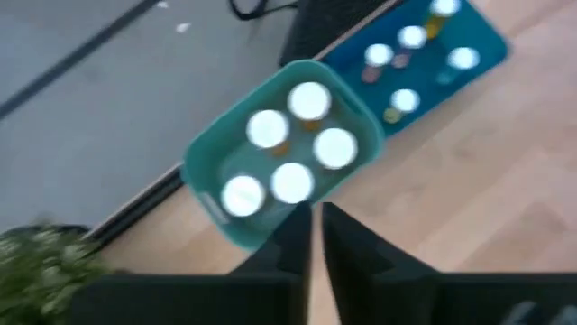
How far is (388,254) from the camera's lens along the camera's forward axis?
0.217 feet

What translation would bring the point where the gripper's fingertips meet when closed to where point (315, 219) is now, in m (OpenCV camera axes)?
(0.022, 0.052, 0.271)

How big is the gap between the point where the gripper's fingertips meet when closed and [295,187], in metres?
0.210

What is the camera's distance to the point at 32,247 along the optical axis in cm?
24.1

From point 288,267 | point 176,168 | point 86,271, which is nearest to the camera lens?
point 288,267

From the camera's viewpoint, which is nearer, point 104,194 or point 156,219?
point 156,219

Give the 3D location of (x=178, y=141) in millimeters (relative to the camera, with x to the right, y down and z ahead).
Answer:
(-501, -106, 1294)

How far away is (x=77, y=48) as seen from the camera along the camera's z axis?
1.416 m

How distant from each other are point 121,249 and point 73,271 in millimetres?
157

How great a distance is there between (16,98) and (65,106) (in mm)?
261

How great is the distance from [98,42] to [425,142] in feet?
5.304

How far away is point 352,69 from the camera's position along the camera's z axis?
0.406m

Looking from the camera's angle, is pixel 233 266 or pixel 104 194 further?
pixel 104 194

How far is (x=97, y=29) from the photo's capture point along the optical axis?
1.424m

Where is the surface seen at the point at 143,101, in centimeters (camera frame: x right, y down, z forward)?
(-67.8, -29.3, 134.0)

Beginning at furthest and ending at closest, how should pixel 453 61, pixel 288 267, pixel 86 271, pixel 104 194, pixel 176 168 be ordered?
1. pixel 104 194
2. pixel 176 168
3. pixel 453 61
4. pixel 86 271
5. pixel 288 267

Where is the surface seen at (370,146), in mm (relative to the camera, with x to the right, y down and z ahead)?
(92, -21, 334)

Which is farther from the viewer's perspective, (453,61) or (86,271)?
(453,61)

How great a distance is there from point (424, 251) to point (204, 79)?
1.224m

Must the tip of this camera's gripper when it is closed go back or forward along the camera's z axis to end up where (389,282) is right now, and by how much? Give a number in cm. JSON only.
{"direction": "back", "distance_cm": 5.6}

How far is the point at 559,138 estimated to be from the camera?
0.375 metres

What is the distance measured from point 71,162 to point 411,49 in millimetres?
1505

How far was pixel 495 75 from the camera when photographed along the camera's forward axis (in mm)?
395

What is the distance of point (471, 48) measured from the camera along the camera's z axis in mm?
366

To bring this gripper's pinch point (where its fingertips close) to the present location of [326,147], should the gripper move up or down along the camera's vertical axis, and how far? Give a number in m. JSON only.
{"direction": "up", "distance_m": 0.039}

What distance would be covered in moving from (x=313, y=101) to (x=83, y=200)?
136.1 centimetres

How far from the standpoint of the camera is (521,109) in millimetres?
385
